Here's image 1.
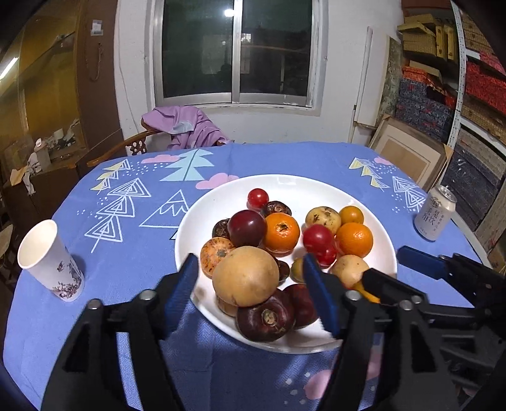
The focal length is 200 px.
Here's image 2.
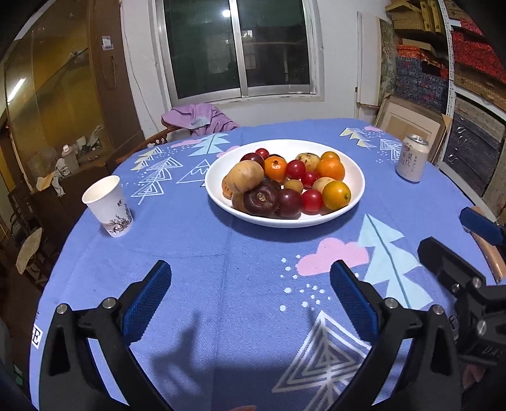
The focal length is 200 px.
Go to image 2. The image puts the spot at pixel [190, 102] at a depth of 50.6 inches.
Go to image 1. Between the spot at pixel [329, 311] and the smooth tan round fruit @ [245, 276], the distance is 2.3 inches.
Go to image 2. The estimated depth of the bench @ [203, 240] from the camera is 9.8 inches.
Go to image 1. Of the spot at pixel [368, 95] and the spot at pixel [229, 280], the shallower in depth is the spot at pixel [229, 280].
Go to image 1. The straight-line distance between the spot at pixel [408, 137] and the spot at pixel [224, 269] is 55.7 inches.
